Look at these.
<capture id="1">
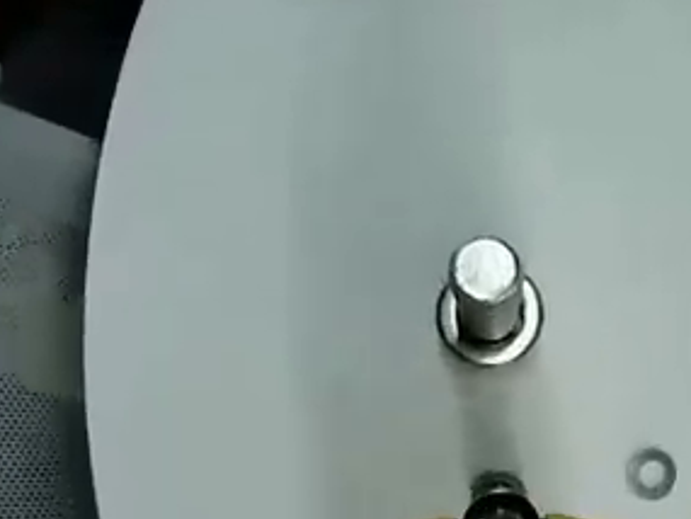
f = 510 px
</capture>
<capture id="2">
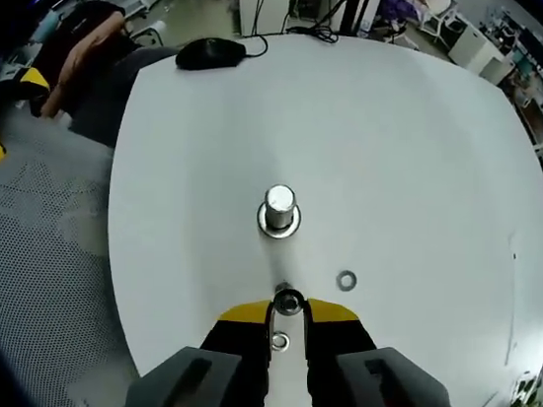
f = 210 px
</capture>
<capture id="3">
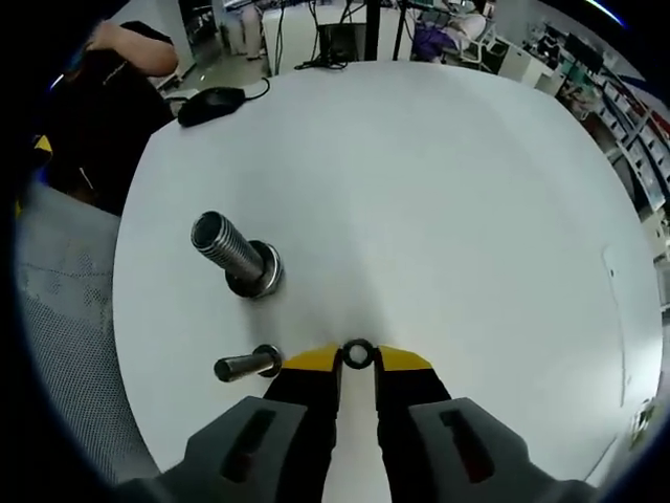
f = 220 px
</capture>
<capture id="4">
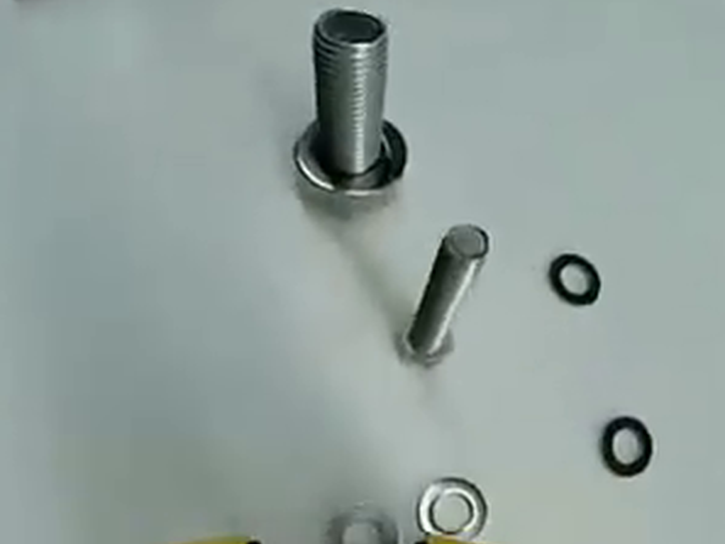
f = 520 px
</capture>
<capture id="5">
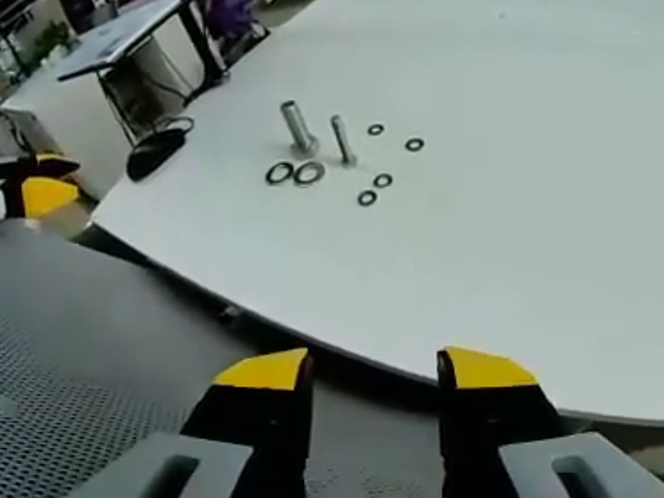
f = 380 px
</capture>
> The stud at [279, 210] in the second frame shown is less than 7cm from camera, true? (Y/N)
N.
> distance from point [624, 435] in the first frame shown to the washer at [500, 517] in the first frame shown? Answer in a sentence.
It's about 7.3cm.
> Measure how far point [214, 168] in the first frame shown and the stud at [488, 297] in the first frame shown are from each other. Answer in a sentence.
The distance is about 16.5cm.
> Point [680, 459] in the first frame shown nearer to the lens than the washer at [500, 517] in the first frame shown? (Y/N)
N.
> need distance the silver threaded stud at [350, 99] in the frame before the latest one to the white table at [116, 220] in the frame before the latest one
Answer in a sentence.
The distance is about 9.6cm.
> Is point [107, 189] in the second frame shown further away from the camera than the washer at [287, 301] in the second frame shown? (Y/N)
Y.
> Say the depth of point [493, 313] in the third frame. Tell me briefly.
About 13.1cm.
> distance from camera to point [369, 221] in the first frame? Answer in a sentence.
Its depth is about 20.6cm.
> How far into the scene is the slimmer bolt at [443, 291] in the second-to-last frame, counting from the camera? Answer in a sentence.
The depth is 11.1cm.
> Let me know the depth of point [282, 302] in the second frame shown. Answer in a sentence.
It's about 11.6cm away.
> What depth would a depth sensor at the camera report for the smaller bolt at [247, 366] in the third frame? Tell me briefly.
7.9cm or so.
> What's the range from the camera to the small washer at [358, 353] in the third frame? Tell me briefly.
Depth: 12.2cm.
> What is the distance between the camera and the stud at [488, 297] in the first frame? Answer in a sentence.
It's roughly 11.6cm from the lens.
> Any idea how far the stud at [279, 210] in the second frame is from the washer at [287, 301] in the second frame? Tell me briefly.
About 5.5cm.
